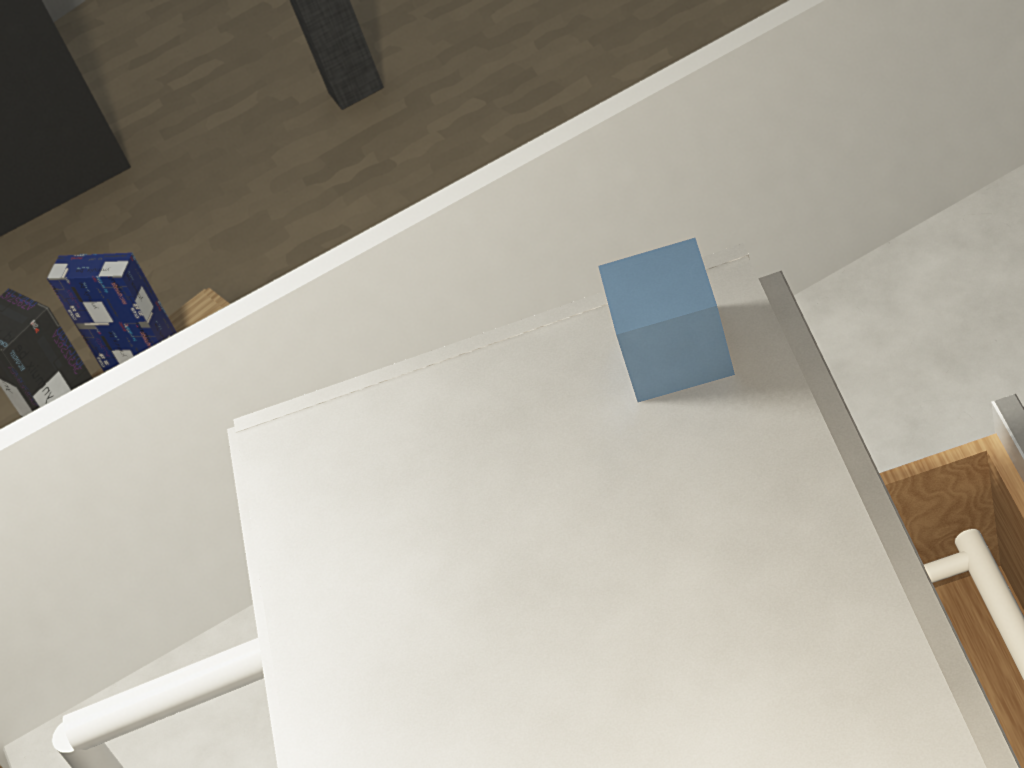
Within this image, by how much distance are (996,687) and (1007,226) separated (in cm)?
82.0

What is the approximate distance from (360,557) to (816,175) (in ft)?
3.090

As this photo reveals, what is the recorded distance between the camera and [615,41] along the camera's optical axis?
3.479 meters

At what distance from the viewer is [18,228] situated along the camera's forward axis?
11.699 feet

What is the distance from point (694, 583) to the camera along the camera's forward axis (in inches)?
27.46

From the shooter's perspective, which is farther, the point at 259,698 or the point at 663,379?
the point at 259,698

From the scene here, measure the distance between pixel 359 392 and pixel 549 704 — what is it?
0.613 ft

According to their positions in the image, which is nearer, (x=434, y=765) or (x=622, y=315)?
(x=434, y=765)

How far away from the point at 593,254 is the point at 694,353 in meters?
0.796

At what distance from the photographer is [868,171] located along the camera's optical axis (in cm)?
162.7

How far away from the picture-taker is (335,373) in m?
1.490

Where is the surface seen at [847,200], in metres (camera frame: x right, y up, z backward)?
(0.287, 0.157, -1.636)

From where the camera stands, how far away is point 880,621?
666 millimetres

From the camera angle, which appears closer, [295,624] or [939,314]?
[295,624]

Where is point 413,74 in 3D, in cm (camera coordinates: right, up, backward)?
(-18.4, 57.8, -357.0)

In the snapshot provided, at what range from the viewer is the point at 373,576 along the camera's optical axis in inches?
29.08

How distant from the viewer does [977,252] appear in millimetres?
1656
